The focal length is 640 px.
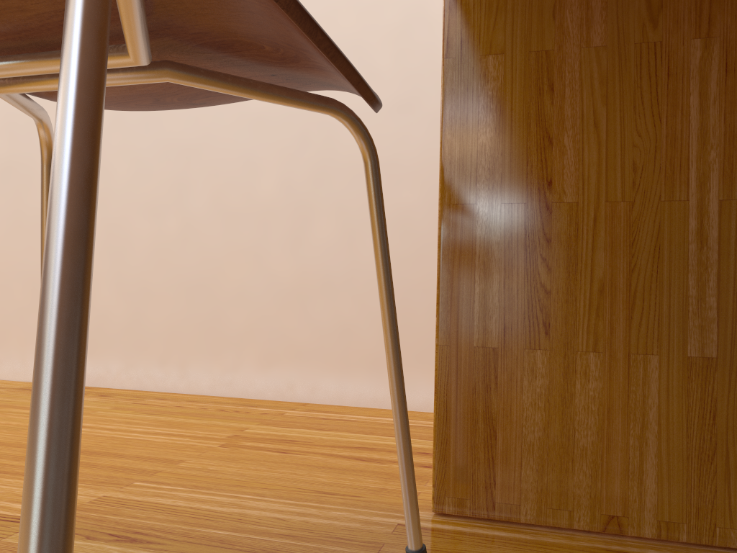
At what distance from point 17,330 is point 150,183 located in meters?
0.49

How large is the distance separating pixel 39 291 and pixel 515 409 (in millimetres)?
1264

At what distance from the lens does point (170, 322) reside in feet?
4.56

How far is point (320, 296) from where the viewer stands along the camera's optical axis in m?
1.30

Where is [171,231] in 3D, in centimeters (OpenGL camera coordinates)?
(-43, 10, -140)

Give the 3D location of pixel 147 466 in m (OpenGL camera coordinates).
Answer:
(-0.28, -0.24, -0.79)

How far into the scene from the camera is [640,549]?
0.57 m

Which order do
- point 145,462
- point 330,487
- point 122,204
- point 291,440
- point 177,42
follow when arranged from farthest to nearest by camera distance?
point 122,204, point 291,440, point 145,462, point 330,487, point 177,42

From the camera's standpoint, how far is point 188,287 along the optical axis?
1384mm

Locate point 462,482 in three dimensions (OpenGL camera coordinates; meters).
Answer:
(0.09, -0.20, -0.63)

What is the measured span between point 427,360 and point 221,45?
3.08 ft

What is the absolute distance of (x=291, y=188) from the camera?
1.33 meters

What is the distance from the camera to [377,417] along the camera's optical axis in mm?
1156

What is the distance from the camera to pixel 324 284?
1298 mm

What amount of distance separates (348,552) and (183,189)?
1032 millimetres

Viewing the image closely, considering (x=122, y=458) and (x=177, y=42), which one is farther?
(x=122, y=458)

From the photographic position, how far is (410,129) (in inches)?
49.7

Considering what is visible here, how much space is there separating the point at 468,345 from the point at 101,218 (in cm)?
110

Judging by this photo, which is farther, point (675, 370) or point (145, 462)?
point (145, 462)

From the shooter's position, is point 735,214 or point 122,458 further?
point 122,458

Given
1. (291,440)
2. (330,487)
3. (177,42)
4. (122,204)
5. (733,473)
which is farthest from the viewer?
(122,204)

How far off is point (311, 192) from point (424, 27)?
1.30ft

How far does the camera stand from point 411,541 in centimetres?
50
